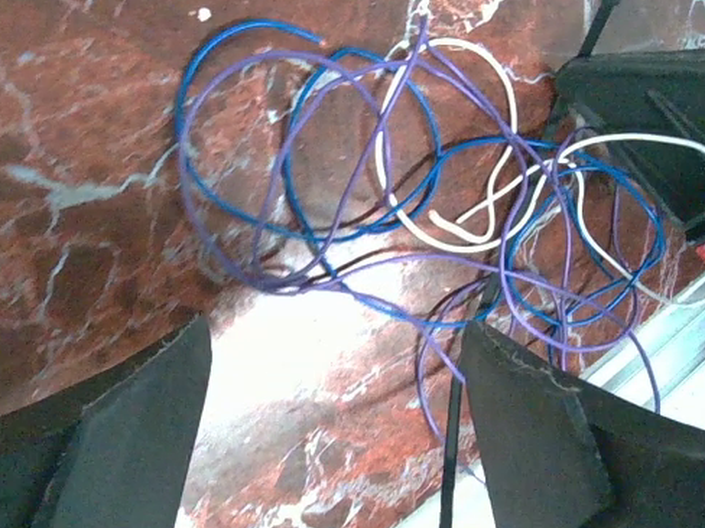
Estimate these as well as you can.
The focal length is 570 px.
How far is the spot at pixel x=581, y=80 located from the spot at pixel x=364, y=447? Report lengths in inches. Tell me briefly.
Close to 6.7 inches.
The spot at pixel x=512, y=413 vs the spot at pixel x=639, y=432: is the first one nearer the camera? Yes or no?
No.
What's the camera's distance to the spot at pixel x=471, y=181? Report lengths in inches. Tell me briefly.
8.9 inches from the camera.
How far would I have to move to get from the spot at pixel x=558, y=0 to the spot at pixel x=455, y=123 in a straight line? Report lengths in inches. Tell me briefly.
Straight line: 2.9 inches.
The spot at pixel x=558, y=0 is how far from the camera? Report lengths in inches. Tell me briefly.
The depth is 9.3 inches.
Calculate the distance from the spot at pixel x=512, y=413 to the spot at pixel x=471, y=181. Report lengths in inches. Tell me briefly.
About 5.3 inches, straight-line.
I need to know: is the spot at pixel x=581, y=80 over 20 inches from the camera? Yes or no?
No.
